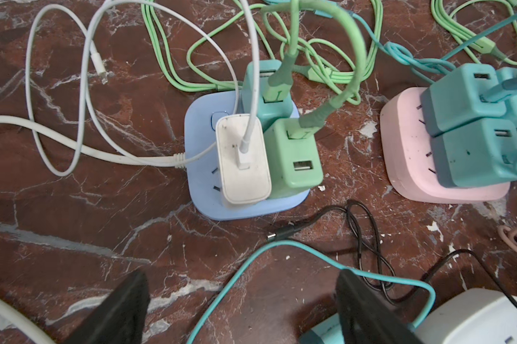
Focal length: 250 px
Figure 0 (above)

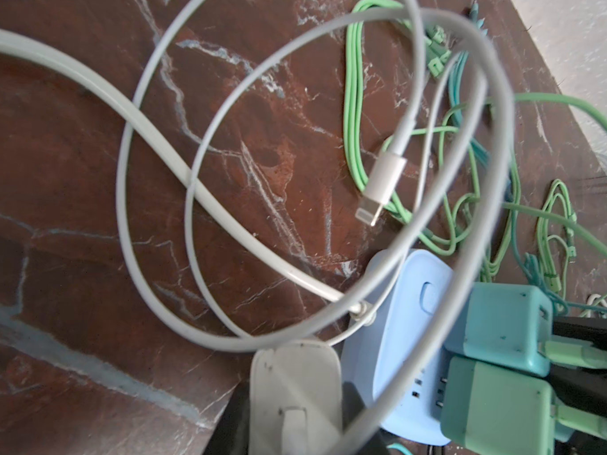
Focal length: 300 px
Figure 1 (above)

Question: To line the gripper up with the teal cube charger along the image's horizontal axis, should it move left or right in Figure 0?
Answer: right

